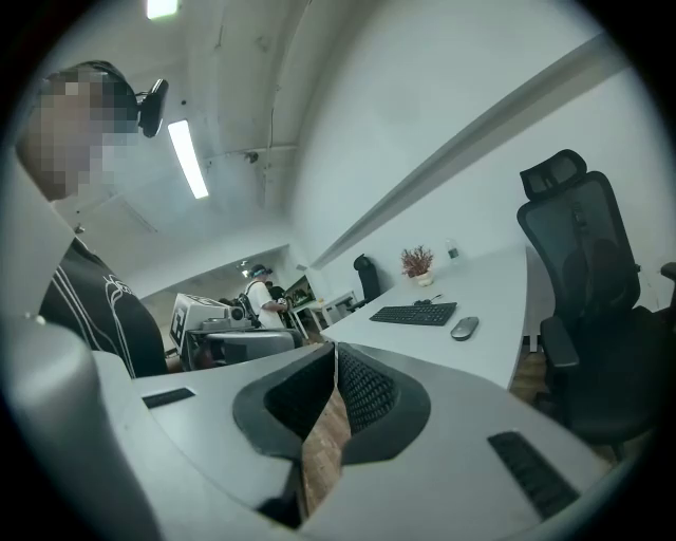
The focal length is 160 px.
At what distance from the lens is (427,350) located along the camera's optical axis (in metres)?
0.39

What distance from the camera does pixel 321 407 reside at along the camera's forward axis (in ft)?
0.28

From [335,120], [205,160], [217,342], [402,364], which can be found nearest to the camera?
[402,364]

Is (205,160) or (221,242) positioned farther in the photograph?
(221,242)

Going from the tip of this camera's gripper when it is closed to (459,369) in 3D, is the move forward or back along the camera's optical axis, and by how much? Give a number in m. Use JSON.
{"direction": "forward", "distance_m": 0.151}

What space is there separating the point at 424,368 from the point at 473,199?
1210 mm

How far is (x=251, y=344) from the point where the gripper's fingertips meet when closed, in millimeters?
79

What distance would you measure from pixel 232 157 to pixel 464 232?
9.500 feet

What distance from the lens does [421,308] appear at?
627 mm

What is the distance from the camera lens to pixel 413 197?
116.6 centimetres

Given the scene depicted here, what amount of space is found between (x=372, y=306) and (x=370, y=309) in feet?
0.11

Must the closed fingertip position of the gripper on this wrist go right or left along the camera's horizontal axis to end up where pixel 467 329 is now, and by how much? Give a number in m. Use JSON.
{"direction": "right", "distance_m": 0.360}

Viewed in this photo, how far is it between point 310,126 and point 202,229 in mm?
2857

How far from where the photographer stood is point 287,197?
3.01 metres

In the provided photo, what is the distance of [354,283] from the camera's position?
7.806 ft

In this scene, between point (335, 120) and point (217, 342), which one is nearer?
point (217, 342)

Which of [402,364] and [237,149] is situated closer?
[402,364]

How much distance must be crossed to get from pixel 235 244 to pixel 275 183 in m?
1.47

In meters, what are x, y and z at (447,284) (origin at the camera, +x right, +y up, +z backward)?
(0.593, -0.096, -0.768)

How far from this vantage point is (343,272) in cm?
251.8

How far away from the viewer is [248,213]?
3.14m

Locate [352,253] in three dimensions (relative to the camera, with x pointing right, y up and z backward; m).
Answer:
(0.191, 0.192, -2.160)

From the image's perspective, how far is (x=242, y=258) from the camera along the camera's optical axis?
2.96 m

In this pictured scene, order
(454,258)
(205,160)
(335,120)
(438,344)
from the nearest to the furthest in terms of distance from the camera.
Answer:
(438,344), (454,258), (335,120), (205,160)

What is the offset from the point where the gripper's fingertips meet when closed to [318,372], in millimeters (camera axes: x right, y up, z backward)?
(-5, -9, 22)

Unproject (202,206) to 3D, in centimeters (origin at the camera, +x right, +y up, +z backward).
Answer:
(-256.2, 114.2, -237.1)

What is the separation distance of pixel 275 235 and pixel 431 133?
3.23m
